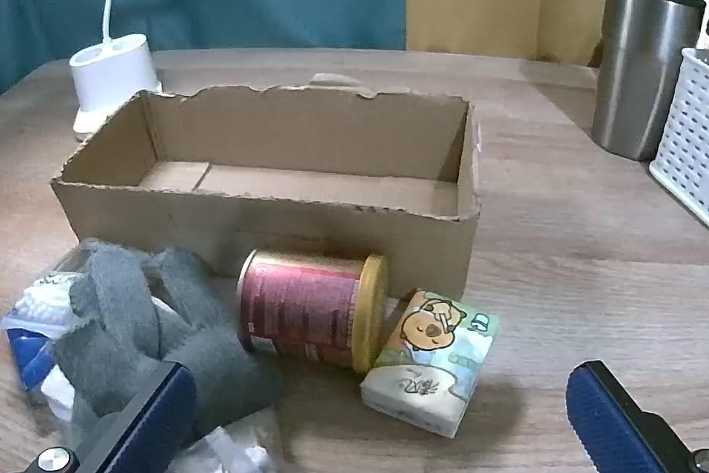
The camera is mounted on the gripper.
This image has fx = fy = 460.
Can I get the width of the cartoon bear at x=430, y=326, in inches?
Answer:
1 in wide.
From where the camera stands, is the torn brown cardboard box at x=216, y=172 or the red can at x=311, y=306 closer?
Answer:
Going with the red can.
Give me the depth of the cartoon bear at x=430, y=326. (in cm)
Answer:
Close to 21 cm.
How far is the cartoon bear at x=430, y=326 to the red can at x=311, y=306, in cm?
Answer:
Straight line: 6 cm.
